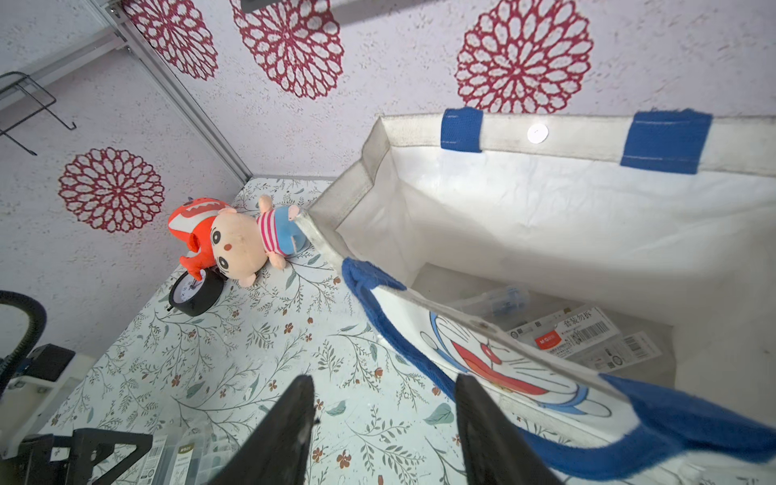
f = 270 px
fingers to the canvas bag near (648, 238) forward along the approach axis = 122 mm
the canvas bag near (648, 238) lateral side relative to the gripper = right
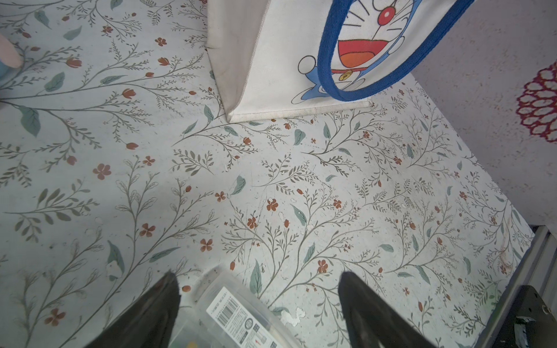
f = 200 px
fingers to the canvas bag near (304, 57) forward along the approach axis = 193 mm
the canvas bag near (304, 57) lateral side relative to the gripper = right
